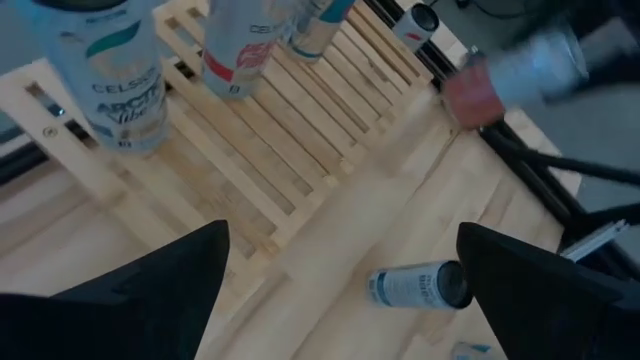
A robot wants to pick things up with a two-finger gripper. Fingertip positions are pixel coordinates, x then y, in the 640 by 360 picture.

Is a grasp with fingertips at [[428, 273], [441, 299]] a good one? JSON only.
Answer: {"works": false, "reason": "too_narrow"}

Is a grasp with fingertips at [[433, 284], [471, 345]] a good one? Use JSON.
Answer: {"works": false, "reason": "finger_hits_object"}

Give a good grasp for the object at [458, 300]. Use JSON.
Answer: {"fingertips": [[417, 257], [449, 319]]}

